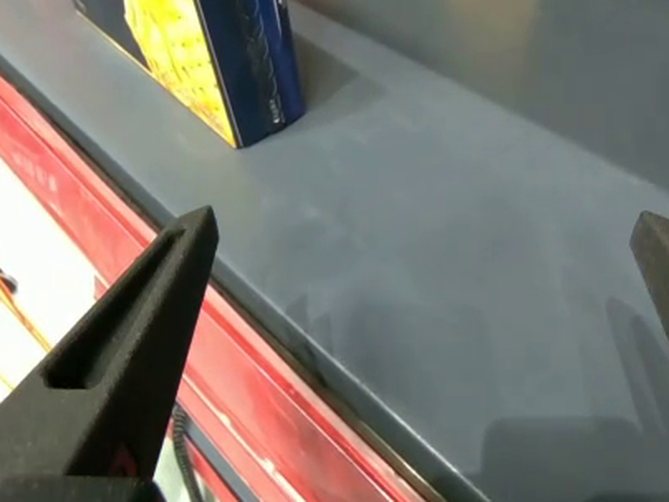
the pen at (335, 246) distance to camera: no pen in view
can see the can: false
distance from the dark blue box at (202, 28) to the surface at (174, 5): 0.018 m
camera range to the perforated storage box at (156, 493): not in frame
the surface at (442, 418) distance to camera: 0.152 m
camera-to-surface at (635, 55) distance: 0.269 m
